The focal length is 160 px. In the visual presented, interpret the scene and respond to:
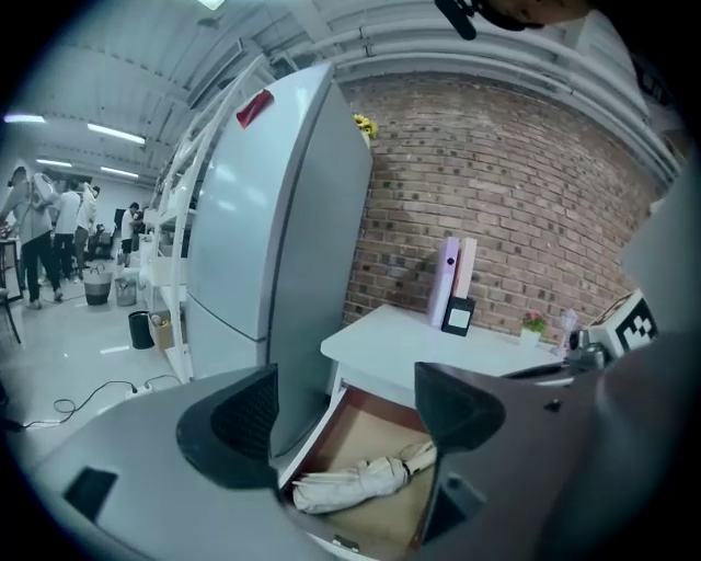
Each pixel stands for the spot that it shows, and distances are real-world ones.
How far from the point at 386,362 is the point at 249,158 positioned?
614mm

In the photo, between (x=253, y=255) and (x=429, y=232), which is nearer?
(x=253, y=255)

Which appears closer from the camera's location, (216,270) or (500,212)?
(216,270)

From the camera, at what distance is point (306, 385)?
0.625m

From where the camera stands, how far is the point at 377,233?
858mm

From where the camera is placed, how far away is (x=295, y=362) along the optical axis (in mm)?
526

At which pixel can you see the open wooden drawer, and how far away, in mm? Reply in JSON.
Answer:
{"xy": [370, 426], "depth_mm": 342}

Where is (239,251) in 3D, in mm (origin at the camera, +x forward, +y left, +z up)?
(365, 279, 73)

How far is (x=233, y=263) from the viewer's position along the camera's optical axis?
375mm

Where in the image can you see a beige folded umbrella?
[356,480]

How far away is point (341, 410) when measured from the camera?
1.175 feet

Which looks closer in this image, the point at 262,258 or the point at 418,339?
the point at 262,258

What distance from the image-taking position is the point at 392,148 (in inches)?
31.77

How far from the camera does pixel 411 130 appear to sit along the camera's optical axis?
2.487 feet

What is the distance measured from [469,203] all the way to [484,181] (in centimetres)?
16.3

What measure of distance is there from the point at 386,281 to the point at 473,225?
1.721 ft

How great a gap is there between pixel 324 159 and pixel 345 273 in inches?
19.36

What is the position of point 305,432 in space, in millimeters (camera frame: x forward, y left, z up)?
(687, 247, -818)

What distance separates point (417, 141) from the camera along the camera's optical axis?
0.750 metres
